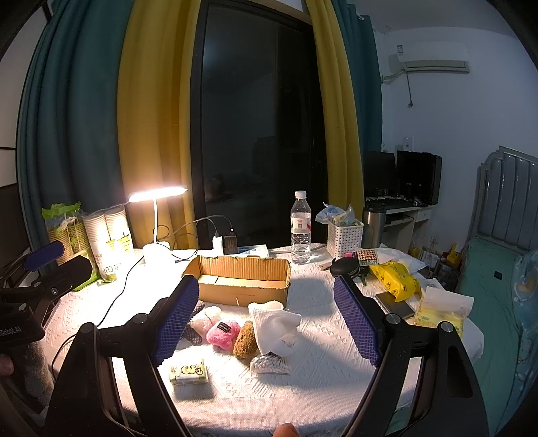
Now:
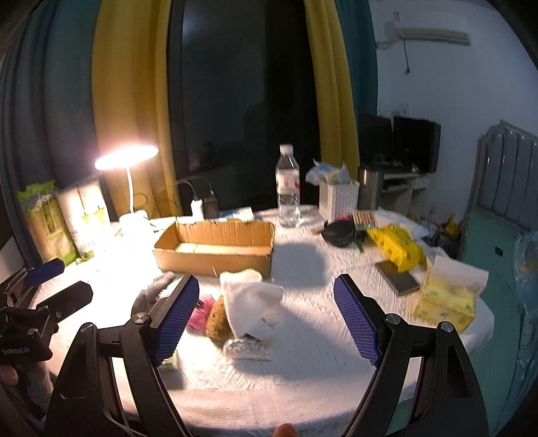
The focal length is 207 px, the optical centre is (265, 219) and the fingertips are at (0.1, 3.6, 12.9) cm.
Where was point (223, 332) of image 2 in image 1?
[250, 351]
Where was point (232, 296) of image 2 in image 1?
[260, 322]
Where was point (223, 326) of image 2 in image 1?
[250, 346]
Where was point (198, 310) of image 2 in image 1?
[226, 333]
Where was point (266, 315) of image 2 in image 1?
[285, 337]
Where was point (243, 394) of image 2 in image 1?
[266, 401]
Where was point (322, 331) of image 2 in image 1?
[331, 351]
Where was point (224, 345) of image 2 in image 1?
[251, 361]
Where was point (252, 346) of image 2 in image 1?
[275, 362]
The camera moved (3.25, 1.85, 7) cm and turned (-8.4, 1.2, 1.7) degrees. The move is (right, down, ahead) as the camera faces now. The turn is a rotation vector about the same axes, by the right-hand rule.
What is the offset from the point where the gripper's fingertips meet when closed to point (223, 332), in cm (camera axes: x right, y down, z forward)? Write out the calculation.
Match in image 1: (250, 351)
Lens distortion: too large to triangulate
Depth by eye ≈ 24.8 cm
Right of the camera ≈ -5.8 cm
Down from the camera ≈ 15.4 cm
From the fingertips = (right, down, depth) - fingertips = (-5.8, 15.4, 24.8) - (0.1, 3.6, 12.9) = (-5.9, 11.8, 11.9) cm
If I closed now, would that point be between the fingertips? no
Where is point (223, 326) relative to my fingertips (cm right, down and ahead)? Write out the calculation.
Match in image 1: (250, 346)
Lens distortion: too large to triangulate
Depth by eye ≈ 25.0 cm
Right of the camera ≈ -5.7 cm
Down from the camera ≈ 14.5 cm
From the fingertips = (right, down, depth) - fingertips = (-5.7, 14.5, 25.0) - (0.1, 3.6, 12.9) = (-5.8, 10.9, 12.1) cm
If I closed now, would that point be between the fingertips? no
